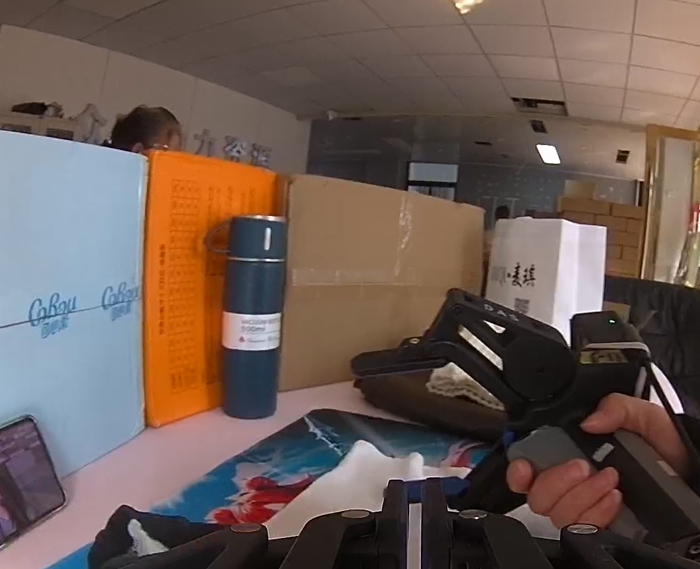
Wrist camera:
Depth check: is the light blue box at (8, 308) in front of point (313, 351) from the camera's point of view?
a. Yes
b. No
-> a
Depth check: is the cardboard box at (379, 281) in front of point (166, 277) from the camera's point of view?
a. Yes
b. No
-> b
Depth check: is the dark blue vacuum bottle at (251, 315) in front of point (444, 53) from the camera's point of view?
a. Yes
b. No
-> a
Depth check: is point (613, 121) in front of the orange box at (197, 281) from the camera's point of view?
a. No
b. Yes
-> a
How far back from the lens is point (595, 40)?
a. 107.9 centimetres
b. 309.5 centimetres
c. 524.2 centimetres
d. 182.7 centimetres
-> b
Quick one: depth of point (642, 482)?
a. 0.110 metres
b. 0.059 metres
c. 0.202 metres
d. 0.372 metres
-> c
